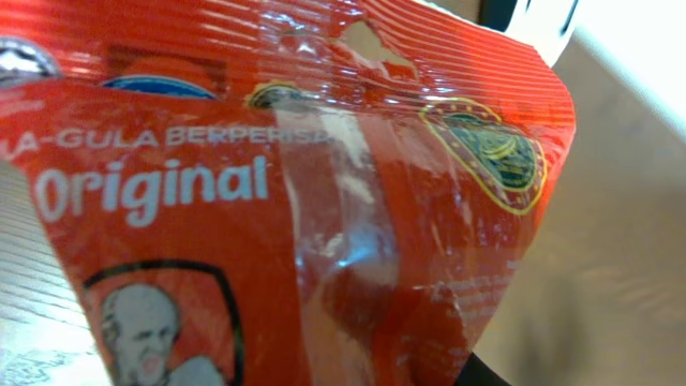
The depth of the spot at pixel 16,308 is 24.6 centimeters.
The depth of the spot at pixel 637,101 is 59.0 centimeters.
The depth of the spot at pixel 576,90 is 51.7 centimeters.
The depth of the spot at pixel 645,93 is 58.6 centimeters.
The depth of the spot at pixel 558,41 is 39.6 centimeters.
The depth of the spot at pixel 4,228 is 24.3 centimeters.
